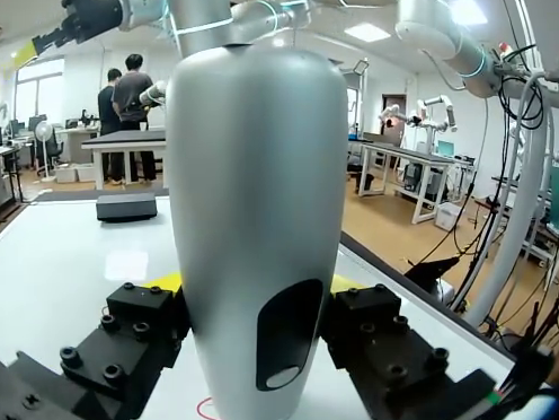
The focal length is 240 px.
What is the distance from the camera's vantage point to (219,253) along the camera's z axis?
6.5 centimetres

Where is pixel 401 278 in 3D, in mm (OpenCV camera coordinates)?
(169, 97, 289)

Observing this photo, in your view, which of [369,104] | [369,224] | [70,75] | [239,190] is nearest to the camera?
[239,190]

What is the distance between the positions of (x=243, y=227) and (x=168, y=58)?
519.6 centimetres

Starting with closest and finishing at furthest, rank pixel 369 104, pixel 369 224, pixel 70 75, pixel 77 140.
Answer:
pixel 369 224 → pixel 77 140 → pixel 70 75 → pixel 369 104

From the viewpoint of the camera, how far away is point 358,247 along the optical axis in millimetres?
371

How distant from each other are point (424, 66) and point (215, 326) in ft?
19.957

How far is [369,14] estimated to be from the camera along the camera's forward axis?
2.399 m

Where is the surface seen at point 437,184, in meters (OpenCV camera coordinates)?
(2.247, -0.291, 2.815)

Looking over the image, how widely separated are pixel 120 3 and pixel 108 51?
17.192ft

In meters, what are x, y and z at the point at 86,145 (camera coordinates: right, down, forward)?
(-1.218, -0.383, 1.100)

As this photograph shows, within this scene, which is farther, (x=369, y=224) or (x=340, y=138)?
(x=369, y=224)

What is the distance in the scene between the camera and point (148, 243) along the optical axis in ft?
0.982

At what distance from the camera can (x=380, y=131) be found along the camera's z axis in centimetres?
537.1

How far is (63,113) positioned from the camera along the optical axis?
315.4 cm

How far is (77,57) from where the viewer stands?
110.91 inches

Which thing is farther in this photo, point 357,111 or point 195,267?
point 357,111

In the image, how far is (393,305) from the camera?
3.07 inches

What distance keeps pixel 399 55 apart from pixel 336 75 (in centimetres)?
545.3

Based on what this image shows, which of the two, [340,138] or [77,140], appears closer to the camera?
[340,138]

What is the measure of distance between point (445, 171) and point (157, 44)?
17.930 ft

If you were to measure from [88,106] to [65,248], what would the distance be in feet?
17.225

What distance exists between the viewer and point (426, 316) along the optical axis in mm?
211
